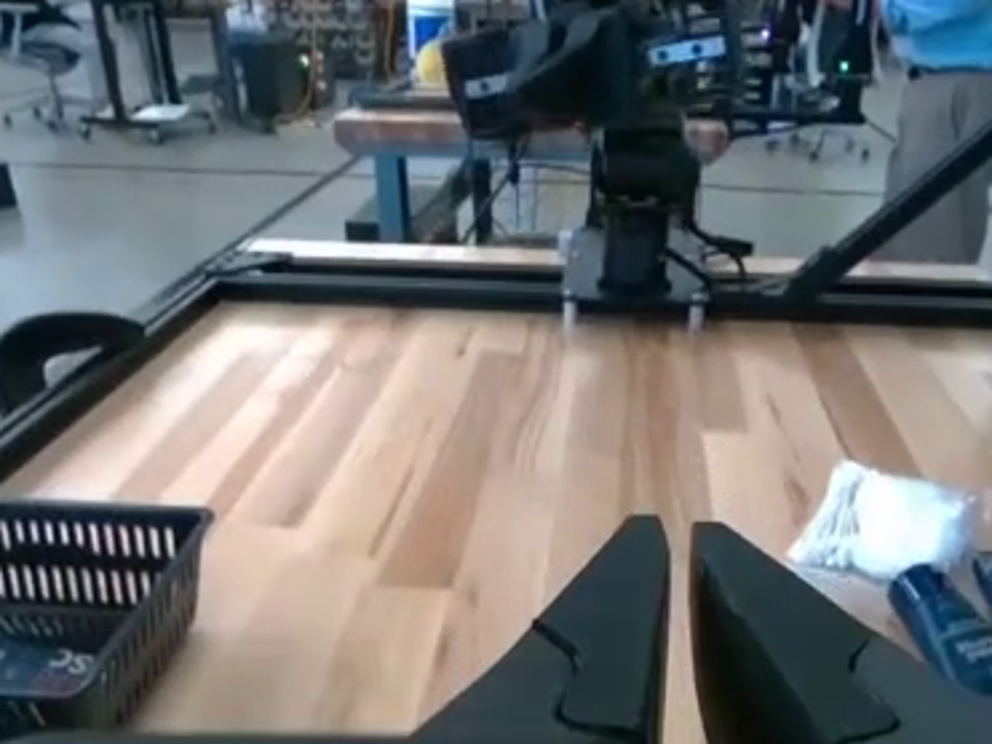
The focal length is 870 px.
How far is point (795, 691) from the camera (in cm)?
6.5
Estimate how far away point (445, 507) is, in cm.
48.7
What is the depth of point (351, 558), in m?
0.44
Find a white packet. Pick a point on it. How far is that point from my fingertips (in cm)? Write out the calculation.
Where the fingertips would meet: pixel (676, 574), depth ≈ 11.0 cm
White packet: pixel (891, 523), depth ≈ 44.6 cm
Forward = object depth - fingertip depth = 44.6 - 11.0 = 33.6 cm
Right of the fingertips ≈ 14.2 cm
Down from the fingertips ≈ 3.3 cm
Distance = √(forward² + right² + down²) = √(33.6² + 14.2² + 3.3²) = 36.6 cm
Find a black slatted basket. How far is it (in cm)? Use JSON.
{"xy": [41, 574], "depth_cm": 39.0}
